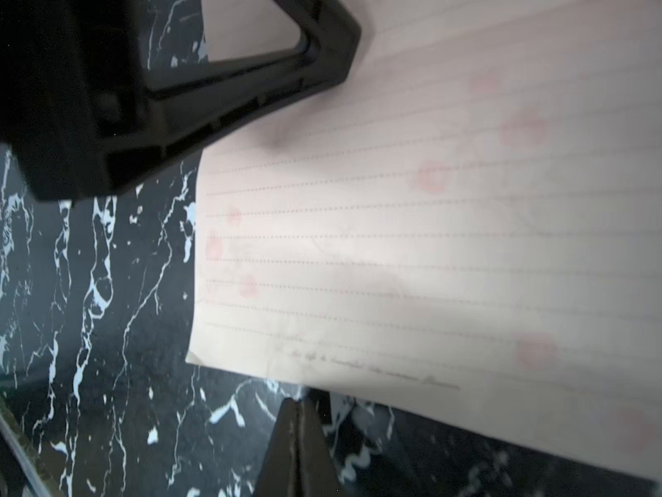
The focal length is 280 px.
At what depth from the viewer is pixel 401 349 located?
90 millimetres

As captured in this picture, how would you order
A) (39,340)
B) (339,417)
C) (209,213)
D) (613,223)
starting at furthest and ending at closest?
(39,340), (209,213), (339,417), (613,223)

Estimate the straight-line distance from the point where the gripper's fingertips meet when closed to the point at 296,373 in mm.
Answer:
12

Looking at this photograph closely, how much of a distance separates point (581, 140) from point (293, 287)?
90mm

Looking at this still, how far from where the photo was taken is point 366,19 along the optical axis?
0.319 feet

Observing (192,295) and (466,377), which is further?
(192,295)

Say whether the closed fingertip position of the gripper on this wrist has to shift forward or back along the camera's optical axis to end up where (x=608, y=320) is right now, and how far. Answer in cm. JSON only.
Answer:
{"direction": "back", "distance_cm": 2.0}

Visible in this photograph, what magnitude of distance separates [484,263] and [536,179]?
24 millimetres

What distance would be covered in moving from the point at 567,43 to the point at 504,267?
0.181ft

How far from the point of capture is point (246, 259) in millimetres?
112

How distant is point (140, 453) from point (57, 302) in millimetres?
112

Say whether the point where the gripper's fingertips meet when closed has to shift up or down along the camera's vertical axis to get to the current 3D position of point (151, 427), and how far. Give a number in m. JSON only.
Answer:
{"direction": "down", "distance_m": 0.033}

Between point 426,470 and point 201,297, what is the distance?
103mm

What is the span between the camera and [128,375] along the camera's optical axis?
0.453ft

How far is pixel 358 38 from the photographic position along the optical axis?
8.6cm

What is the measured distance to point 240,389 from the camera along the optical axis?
11.2cm

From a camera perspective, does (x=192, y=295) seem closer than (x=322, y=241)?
No

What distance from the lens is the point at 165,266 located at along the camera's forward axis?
130 mm

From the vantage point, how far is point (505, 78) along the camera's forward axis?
8.3cm

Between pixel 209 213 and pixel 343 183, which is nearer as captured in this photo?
pixel 343 183

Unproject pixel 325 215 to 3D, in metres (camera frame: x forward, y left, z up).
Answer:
(0.100, 0.002, 0.011)

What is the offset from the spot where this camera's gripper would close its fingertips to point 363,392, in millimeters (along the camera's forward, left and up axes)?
(0, -21, 7)

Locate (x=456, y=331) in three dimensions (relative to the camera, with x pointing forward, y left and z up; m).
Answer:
(0.085, -0.036, -0.023)

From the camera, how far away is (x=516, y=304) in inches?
3.16

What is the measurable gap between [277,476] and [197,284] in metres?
0.085

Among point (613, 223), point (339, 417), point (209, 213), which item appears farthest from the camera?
point (209, 213)

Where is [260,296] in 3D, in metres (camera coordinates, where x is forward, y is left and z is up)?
(0.109, 0.029, -0.018)
